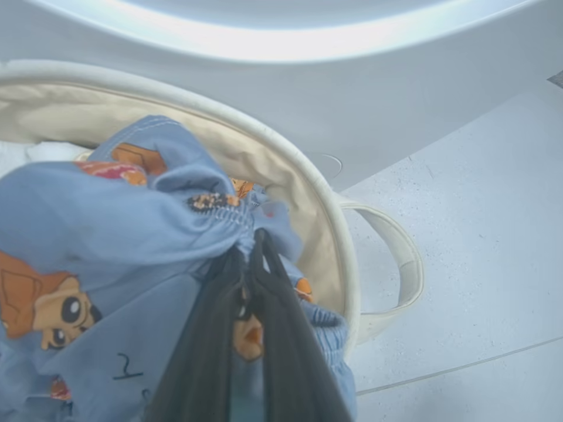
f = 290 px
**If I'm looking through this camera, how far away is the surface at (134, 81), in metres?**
0.194 m.

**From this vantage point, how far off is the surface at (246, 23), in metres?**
0.186 m.

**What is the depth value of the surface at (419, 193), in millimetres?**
632 mm.

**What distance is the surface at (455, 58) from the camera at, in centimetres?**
21.0 cm.

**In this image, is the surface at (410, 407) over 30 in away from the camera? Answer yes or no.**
No.

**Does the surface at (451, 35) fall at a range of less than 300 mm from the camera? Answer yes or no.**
Yes.

